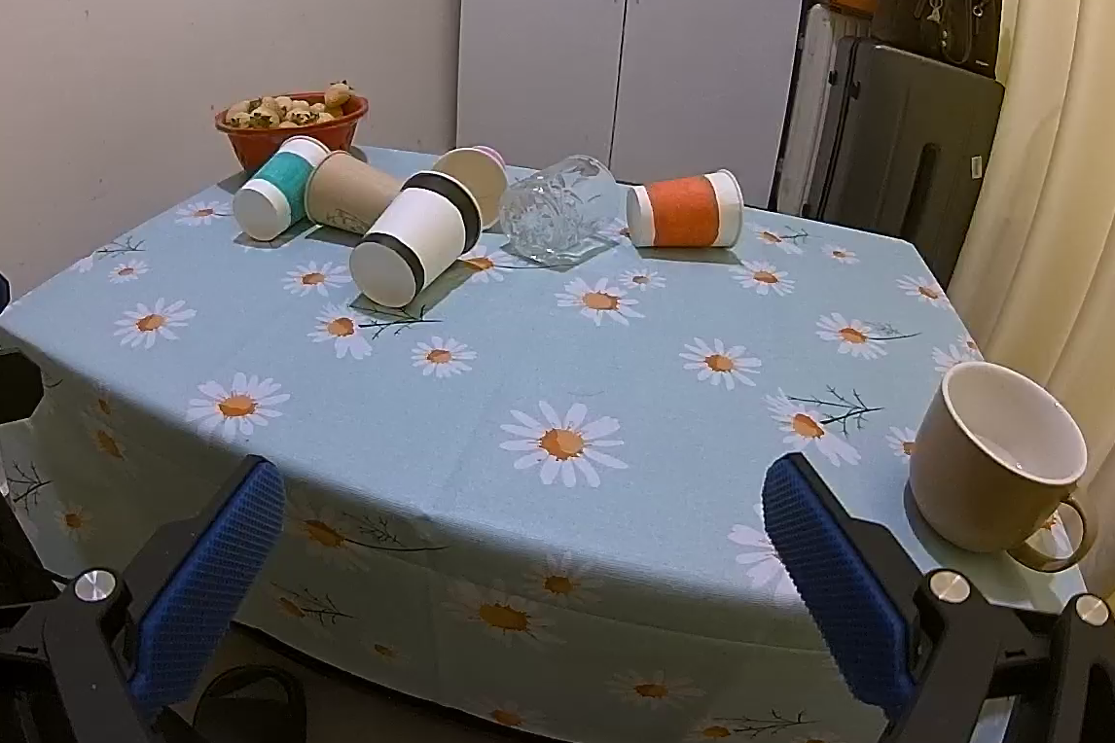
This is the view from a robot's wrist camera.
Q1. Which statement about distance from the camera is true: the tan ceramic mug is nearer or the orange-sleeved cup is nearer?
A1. the tan ceramic mug is nearer

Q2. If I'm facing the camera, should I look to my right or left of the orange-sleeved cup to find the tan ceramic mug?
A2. left

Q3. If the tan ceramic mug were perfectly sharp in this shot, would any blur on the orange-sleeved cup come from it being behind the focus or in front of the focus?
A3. behind the focus

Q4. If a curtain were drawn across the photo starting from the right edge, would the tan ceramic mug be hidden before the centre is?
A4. yes

